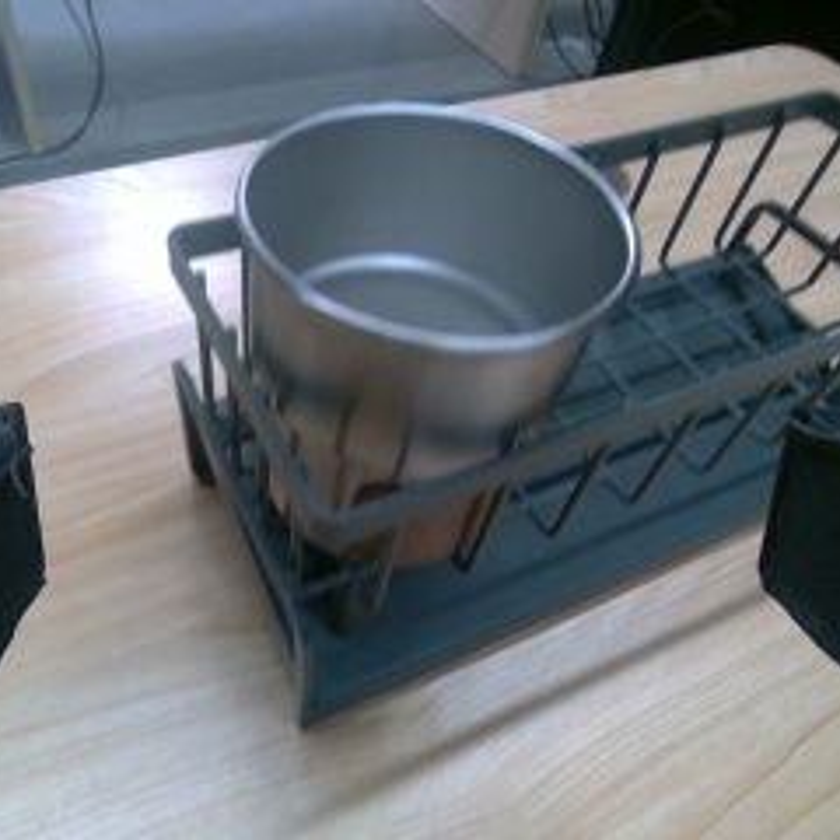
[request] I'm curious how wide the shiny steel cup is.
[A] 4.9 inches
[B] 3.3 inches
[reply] B
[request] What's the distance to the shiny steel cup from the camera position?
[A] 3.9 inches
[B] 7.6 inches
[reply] B
